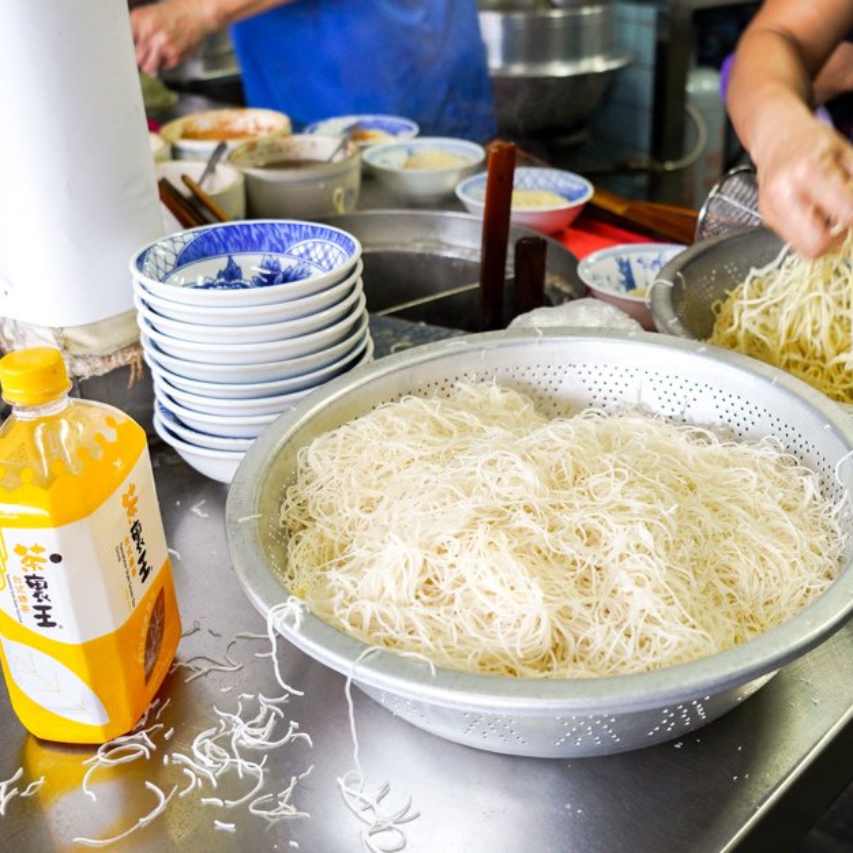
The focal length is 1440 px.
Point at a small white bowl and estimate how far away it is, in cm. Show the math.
Pixel: (245, 263)
Edges: (131, 271), (360, 252)
Size in the image = sqrt((360 - 131)^2 + (271 - 252)^2) = 230 px
Physical size: about 16.1 cm
Distance from the camera = focal length * physical size / size in the image = 1440 * 16.1 / 230 = 100.8 cm
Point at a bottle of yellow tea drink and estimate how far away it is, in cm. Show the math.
Pixel: (70, 555)
Edges: (37, 348), (100, 740)
Size in the image = sqrt((100 - 37)^2 + (740 - 348)^2) = 397 px
Physical size: about 20.9 cm
Distance from the camera = focal length * physical size / size in the image = 1440 * 20.9 / 397 = 75.8 cm
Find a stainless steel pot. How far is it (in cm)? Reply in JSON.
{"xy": [548, 60], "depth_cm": 269.8}
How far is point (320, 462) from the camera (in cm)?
87.8
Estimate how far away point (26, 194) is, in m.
0.955
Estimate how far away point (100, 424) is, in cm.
77.2
